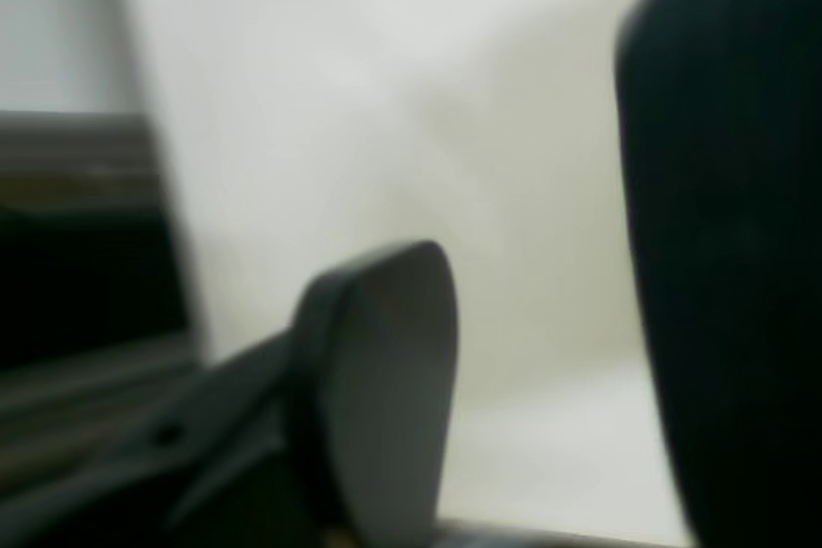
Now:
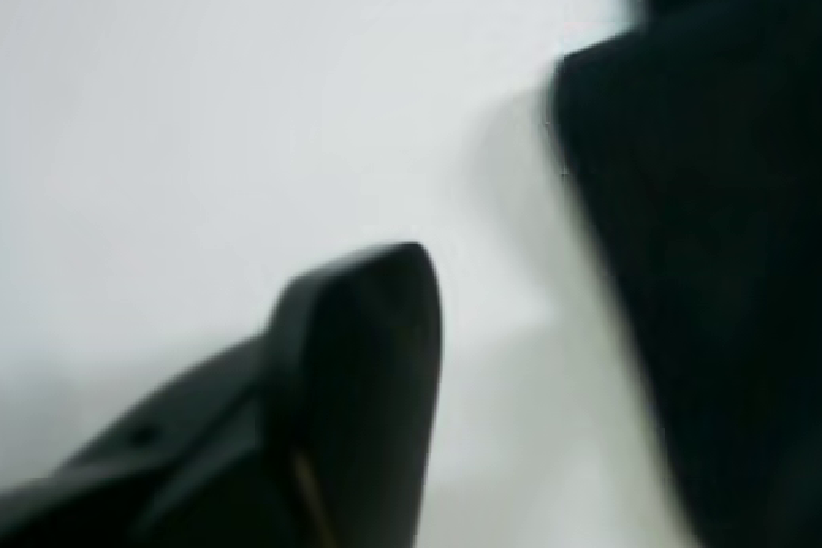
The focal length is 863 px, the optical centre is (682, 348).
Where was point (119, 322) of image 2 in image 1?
[393, 123]
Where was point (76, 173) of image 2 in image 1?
out of view
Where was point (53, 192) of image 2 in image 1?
out of view
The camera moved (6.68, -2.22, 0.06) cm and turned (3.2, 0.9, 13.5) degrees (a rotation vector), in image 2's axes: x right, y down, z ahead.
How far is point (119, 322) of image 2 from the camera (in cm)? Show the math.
Match in image 1: (393, 123)
Lens distortion: small
With the camera's turn undone = (393, 123) rotated by (-3.2, -0.9, -13.5) degrees = (342, 247)
Parallax in x = 342 - 119 = 223 px
Pixels from centre = 342 - 682 = -340 px
Depth = (focal length * move right - pixels from centre * move ahead) / parallax = (863 * 6.68 - (-340) * 0.06) / 223 = (5764.84 - (-20.4)) / 223 = 5785.24 / 223 = 25.9 cm
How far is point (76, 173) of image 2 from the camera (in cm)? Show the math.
Match in image 1: out of view, so can't triangulate
Depth ≈ 24.8 cm
